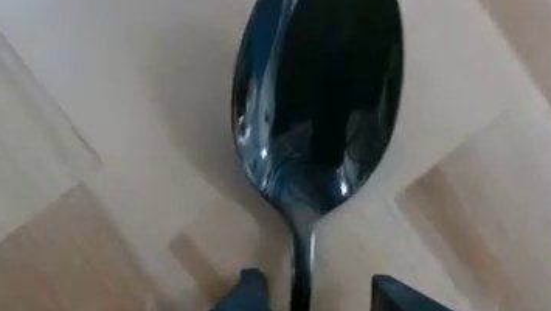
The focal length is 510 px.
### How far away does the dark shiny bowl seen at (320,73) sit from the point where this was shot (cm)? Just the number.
9.5

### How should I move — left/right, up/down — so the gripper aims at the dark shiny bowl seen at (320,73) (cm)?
0.2 to the left and 4.6 up

